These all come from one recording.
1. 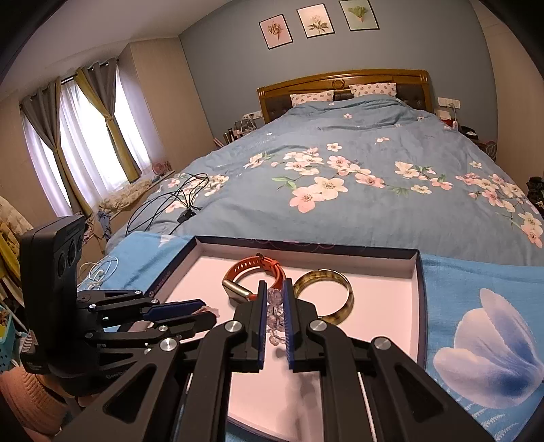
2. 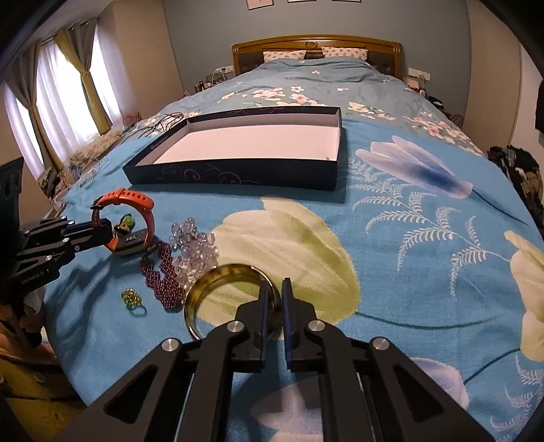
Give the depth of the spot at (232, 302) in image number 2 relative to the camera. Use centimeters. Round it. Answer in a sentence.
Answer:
The spot at (232, 302) in image number 2 lies at roughly 13cm from the camera.
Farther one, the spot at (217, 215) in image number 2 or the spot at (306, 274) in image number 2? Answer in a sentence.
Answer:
Between the spot at (217, 215) in image number 2 and the spot at (306, 274) in image number 2, the object deeper in the scene is the spot at (217, 215) in image number 2.
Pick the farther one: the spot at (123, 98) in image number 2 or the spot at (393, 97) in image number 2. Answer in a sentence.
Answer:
Comparing the spot at (393, 97) in image number 2 and the spot at (123, 98) in image number 2, the more distant object is the spot at (123, 98) in image number 2.
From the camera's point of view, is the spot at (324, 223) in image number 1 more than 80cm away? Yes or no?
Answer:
no
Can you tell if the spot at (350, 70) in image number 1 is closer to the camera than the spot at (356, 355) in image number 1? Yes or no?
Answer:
no
